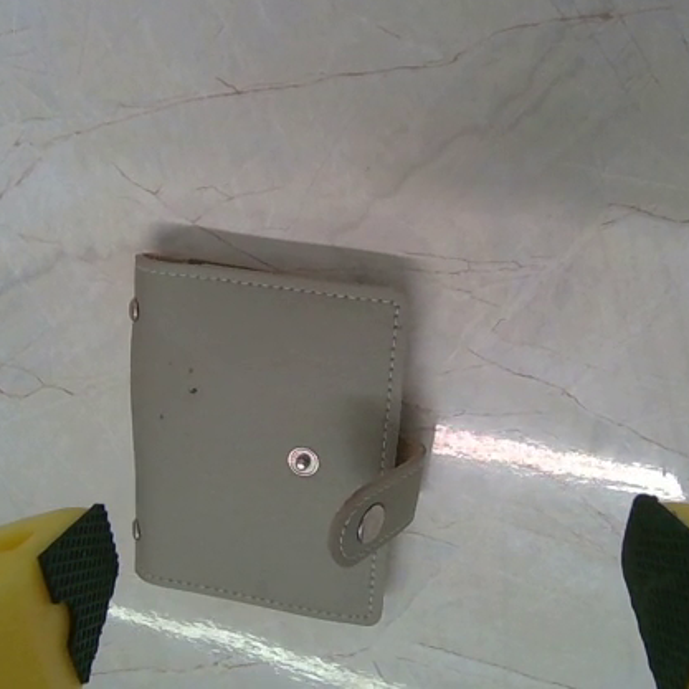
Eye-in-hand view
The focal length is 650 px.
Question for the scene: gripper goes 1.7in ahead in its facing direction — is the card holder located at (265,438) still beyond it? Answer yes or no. Yes
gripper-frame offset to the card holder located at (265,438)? 1.1in left; 1.8in down; 3.2in forward
